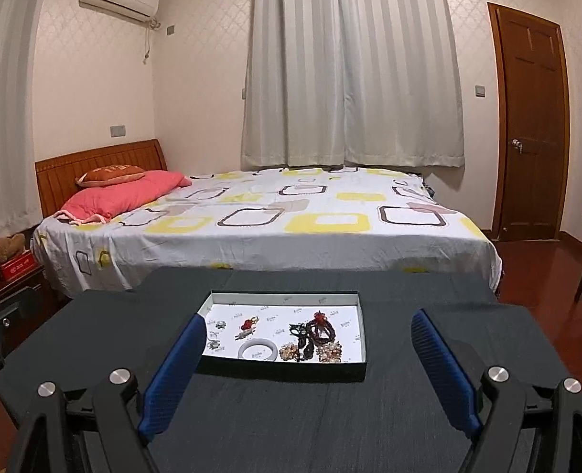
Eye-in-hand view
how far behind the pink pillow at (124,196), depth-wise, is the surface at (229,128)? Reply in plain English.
Something like 0.8 meters.
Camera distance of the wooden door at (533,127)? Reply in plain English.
Somewhere near 1.7 meters.
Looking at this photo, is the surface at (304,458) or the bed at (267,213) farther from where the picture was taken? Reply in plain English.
The bed at (267,213) is the more distant one.
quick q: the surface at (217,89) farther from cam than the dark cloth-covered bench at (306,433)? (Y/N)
Y.
